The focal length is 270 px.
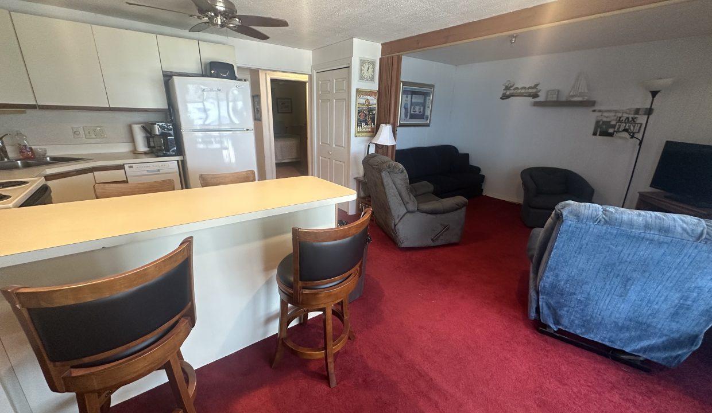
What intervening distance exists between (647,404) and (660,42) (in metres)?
4.10

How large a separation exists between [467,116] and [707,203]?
3397mm

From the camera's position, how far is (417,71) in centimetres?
473

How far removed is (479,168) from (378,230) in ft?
9.31

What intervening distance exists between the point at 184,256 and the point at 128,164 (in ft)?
8.71

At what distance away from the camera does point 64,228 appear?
1.04m

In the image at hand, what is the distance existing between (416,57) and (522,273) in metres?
3.74

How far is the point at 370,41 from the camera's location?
3.50 metres

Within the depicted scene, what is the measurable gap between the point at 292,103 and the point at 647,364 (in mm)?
7890

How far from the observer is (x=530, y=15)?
88.4 inches

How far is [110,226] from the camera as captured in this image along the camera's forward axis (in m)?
1.06

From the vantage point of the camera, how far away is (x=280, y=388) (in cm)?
149

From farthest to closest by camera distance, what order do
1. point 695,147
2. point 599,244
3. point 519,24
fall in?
point 695,147
point 519,24
point 599,244

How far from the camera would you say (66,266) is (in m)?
1.08

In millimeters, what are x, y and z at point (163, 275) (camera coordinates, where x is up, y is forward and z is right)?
(-217, 841, -603)

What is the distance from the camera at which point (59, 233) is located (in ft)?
3.25

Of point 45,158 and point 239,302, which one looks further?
point 45,158

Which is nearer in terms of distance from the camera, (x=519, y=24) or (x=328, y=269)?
(x=328, y=269)

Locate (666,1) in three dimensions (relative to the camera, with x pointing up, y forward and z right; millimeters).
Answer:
(1327, 1731, 2006)

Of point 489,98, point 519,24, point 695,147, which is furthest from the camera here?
point 489,98

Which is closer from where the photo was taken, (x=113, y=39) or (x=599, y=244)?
(x=599, y=244)

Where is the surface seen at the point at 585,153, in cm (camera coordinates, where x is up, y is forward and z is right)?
(79, 399, 342)

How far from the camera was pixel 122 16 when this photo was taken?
9.16 feet
